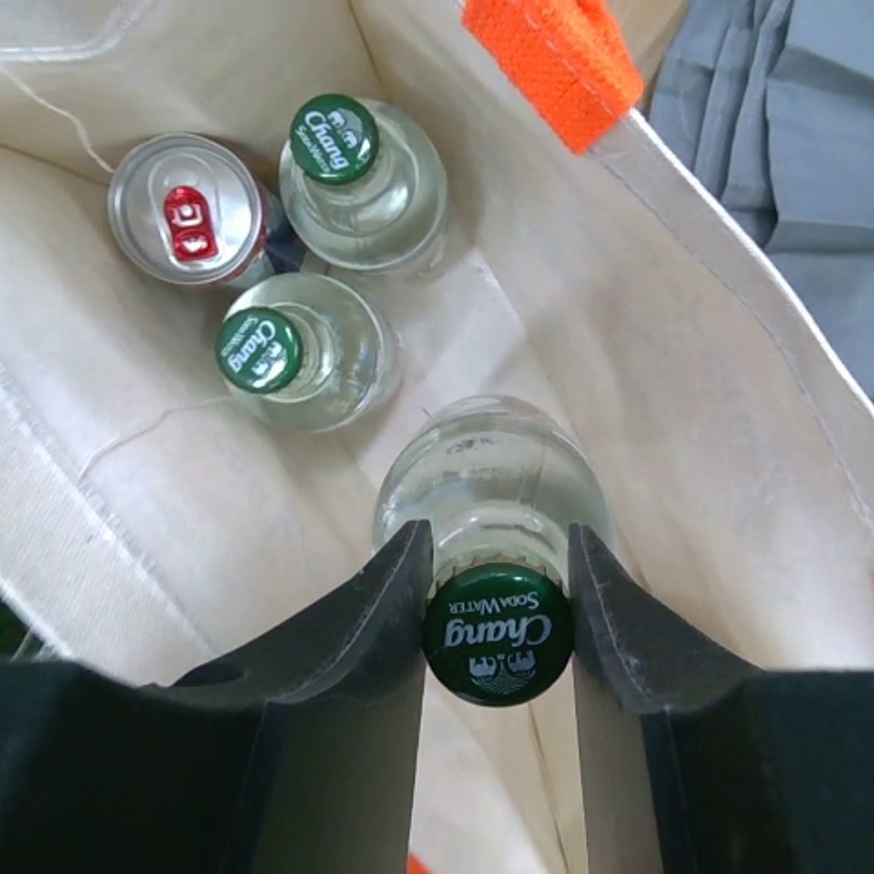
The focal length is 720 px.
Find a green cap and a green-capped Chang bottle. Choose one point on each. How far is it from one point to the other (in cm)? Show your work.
Green cap: at (497, 627), depth ≈ 8.9 cm
Green-capped Chang bottle: at (365, 181), depth ≈ 22.6 cm
Difference across the image ≈ 11.8 cm
Depth difference = 22.6 − 8.9 = 13.7 cm
Total distance = √(difference across the image² + depth difference²) = √(11.8² + 13.7²) = 18.1 cm
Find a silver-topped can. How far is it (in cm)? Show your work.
Position in the image: (193, 219)
Edge pixels: (148, 272), (250, 175)
Apparent size = √((250 − 148)² + (272 − 175)²) = 141 px
Actual size ≈ 5.0 cm
Distance = focal length × actual size ÷ apparent size = 720 × 5.0 ÷ 141 = 25.5 cm
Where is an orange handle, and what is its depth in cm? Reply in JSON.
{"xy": [561, 53], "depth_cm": 13.6}
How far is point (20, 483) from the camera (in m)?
0.156
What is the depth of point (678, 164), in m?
0.142
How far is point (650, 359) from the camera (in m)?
0.269
